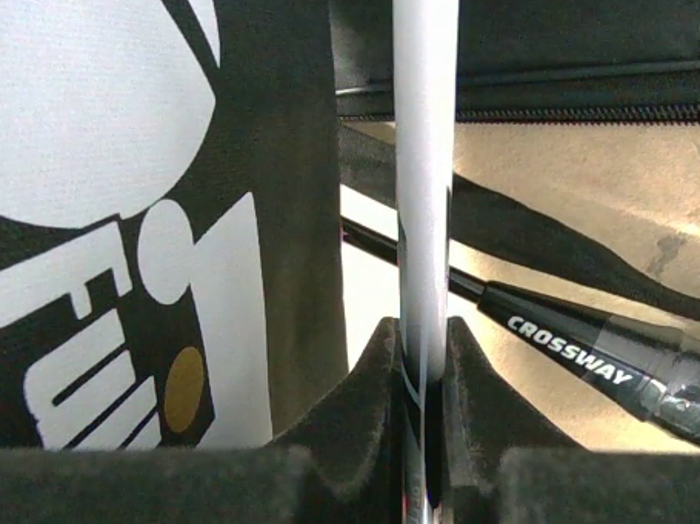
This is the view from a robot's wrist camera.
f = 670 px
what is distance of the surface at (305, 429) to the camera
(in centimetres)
8.7 centimetres.
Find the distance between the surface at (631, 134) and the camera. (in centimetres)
17.2 centimetres.
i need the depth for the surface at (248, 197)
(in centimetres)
14.8 centimetres.
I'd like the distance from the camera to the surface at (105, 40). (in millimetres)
105 millimetres.
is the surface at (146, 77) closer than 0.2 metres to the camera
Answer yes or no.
Yes.
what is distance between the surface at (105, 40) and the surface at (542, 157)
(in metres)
0.125 metres.
